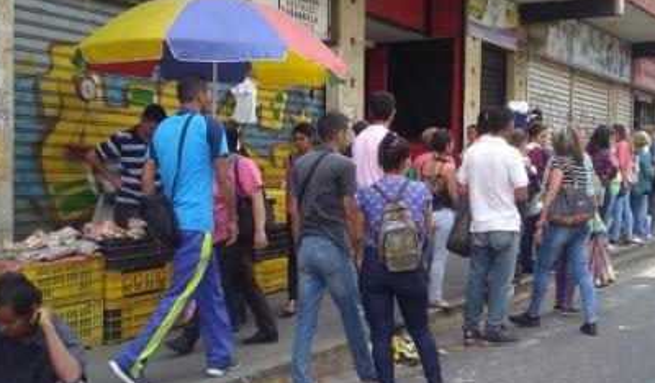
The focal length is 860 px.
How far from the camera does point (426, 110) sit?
13.8 metres

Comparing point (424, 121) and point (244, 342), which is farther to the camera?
point (424, 121)

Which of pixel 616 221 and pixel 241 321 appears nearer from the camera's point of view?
pixel 241 321

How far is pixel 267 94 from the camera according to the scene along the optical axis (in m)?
10.1

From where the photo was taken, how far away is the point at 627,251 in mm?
11769

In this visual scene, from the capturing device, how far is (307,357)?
201 inches

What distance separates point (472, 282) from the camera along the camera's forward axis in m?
6.76

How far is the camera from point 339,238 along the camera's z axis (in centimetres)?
509

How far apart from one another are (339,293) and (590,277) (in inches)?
121

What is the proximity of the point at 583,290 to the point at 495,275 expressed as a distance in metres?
1.05

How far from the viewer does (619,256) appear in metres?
11.5

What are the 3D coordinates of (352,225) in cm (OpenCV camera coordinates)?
(15, 20, 503)

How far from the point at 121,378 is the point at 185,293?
0.58 m

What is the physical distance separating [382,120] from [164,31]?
5.50 ft

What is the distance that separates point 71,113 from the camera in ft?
25.0

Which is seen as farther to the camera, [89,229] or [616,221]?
[616,221]

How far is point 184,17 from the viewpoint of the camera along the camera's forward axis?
19.6ft

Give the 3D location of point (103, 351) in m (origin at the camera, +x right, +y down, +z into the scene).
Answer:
(-1.54, 1.11, 6.07)

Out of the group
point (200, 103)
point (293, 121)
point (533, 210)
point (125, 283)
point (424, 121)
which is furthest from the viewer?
point (424, 121)

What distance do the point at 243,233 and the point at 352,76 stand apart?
16.9ft

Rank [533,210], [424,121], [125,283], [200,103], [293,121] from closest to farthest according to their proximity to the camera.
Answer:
[200,103]
[125,283]
[533,210]
[293,121]
[424,121]

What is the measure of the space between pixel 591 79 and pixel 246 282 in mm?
14323

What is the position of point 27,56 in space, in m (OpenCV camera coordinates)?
(-2.43, -1.09, 7.22)
